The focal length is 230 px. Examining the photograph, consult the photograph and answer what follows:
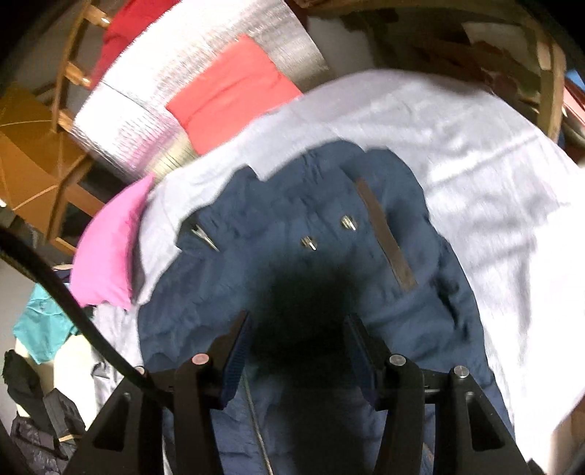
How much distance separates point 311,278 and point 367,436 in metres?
0.145

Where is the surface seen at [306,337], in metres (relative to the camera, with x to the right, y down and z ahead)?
(0.010, 0.070, 0.186)

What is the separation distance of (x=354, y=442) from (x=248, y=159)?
19.52 inches

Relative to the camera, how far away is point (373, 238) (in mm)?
178

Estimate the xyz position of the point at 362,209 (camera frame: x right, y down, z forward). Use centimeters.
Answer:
(6.0, -4.1, 18.9)

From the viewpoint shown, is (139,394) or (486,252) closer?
(139,394)

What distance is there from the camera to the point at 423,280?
0.151 m

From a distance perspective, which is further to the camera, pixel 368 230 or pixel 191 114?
pixel 191 114

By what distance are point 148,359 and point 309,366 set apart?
0.286 meters

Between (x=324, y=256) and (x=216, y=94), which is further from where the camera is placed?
(x=216, y=94)

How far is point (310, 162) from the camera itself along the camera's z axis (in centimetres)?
26.3

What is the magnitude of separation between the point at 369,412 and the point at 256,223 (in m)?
0.248

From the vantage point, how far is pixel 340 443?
13.1 cm

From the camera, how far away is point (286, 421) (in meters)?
0.162

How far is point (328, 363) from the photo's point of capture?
0.562ft

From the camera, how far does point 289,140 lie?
1.257 ft

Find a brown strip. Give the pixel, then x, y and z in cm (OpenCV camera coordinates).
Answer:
[385,234], at (7.4, -1.8, 17.3)

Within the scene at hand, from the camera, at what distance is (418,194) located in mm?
176
